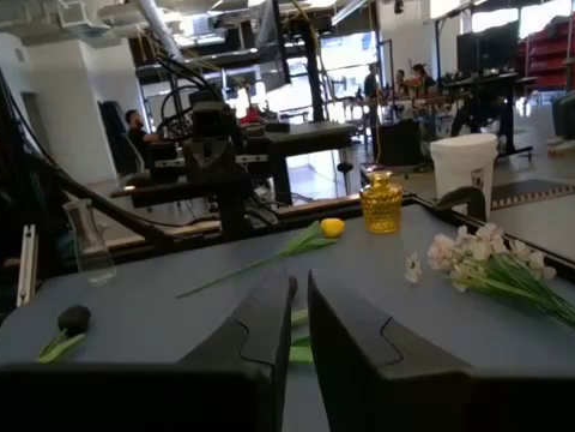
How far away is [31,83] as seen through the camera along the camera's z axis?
4.895m

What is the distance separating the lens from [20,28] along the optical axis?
4741mm

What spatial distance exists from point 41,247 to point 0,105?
0.846ft

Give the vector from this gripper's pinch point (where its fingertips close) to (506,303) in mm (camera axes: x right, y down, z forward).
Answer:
(234, 76, 328)

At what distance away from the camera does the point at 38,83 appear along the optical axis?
4.908 metres

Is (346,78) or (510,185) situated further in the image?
(346,78)

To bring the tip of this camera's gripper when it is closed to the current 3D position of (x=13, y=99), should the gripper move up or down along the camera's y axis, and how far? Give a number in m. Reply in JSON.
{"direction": "up", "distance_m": 0.225}

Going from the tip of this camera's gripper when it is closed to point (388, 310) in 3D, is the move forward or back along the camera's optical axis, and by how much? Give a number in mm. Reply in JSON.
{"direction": "forward", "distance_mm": 346}

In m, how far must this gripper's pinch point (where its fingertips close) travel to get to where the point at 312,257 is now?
0.527

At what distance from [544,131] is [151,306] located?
5368 mm

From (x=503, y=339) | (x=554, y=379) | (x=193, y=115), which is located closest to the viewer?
(x=554, y=379)

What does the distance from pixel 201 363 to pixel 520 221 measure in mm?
3209

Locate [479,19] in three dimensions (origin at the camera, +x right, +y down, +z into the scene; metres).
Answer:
(2.279, -2.328, 4.747)

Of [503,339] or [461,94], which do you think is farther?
[461,94]

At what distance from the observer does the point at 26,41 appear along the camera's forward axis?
4785mm

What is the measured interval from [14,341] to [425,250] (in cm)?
59.5

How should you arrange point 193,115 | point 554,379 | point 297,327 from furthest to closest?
point 193,115 > point 297,327 > point 554,379

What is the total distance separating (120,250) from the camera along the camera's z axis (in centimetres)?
76.4

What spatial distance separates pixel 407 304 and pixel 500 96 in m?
4.510

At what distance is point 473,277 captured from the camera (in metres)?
0.465

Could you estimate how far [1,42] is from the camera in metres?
4.726

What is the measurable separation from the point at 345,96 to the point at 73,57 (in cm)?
359.0

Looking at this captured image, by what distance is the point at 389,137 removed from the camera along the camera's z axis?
487.0 cm

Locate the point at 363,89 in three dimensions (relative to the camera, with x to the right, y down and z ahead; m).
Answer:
(0.975, -1.629, 5.096)

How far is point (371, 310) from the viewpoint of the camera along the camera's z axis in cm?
8.0

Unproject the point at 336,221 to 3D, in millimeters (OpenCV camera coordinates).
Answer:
(86, 10, 704)

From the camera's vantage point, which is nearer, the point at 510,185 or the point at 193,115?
the point at 193,115
